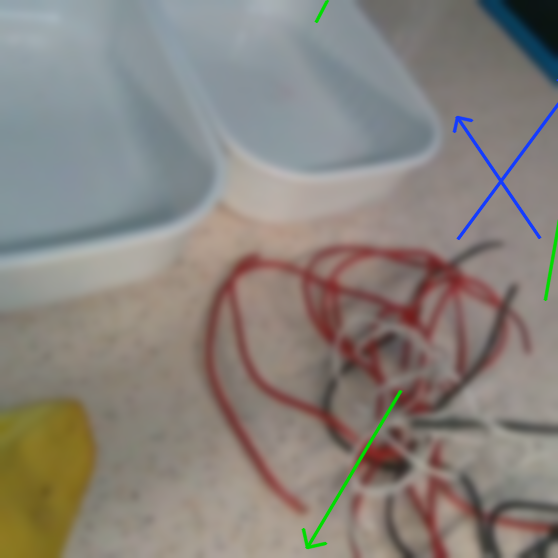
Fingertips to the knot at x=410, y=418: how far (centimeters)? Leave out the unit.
22.3

